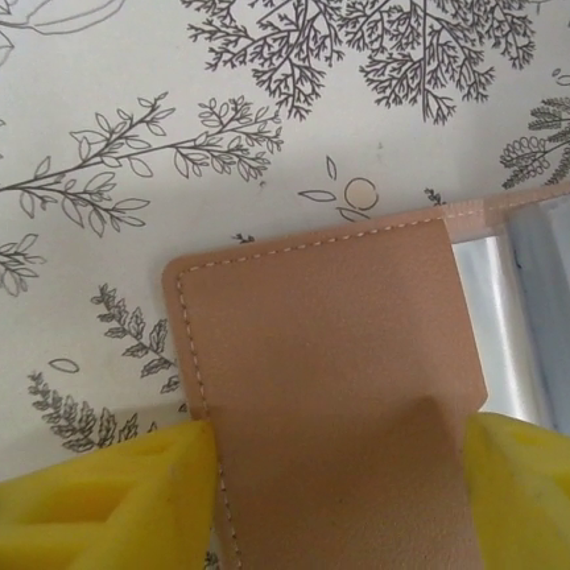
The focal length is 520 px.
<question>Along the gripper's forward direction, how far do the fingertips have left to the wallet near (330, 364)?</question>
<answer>1.4 centimetres</answer>
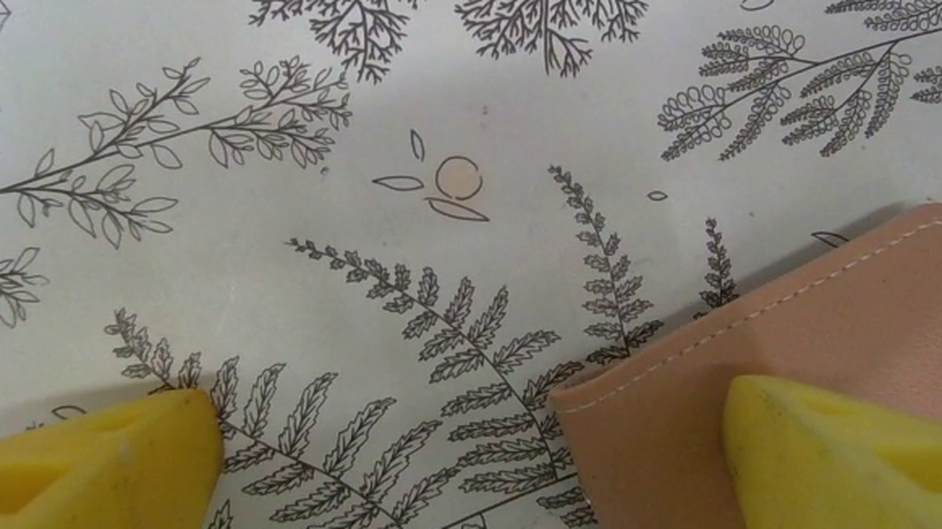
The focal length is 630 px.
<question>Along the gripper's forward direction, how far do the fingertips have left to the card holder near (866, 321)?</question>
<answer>1.1 centimetres</answer>
